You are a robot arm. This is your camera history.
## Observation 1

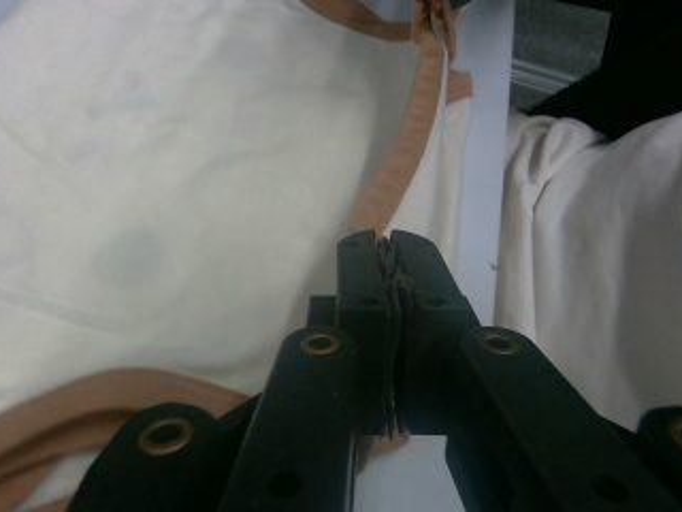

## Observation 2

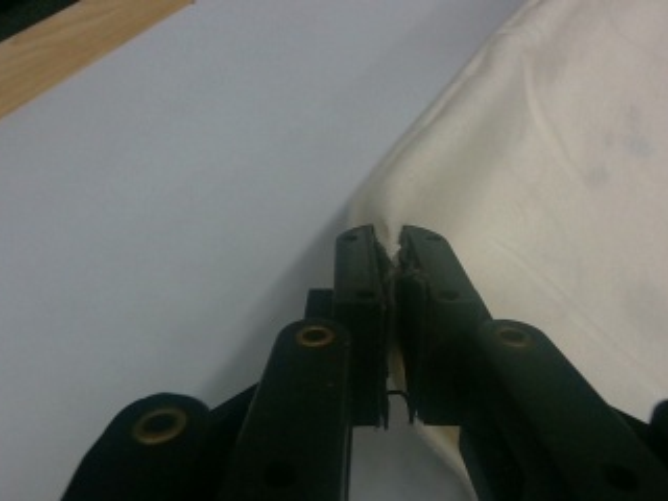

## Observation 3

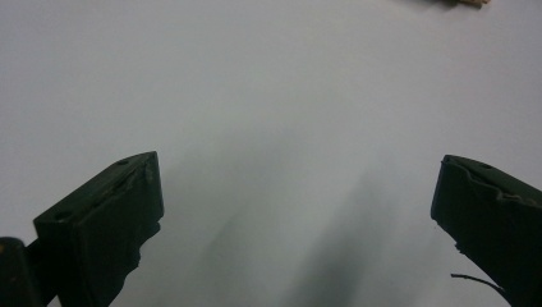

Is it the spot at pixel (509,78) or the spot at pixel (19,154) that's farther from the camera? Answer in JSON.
{"value": "spot at pixel (509,78)"}

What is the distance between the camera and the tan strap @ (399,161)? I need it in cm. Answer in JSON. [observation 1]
{"value_cm": 16}

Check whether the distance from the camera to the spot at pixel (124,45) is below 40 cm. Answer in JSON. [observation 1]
{"value": true}

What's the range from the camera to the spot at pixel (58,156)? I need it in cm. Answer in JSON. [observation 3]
{"value_cm": 14}

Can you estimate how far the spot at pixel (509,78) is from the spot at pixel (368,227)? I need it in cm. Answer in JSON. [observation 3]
{"value_cm": 15}

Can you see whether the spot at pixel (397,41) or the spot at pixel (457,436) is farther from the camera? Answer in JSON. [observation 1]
{"value": "spot at pixel (397,41)"}

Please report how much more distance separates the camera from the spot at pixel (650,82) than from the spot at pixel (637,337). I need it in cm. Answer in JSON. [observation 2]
{"value_cm": 6}

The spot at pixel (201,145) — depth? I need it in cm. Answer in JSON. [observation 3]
{"value_cm": 14}

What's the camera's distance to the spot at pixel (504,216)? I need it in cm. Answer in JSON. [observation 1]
{"value_cm": 22}

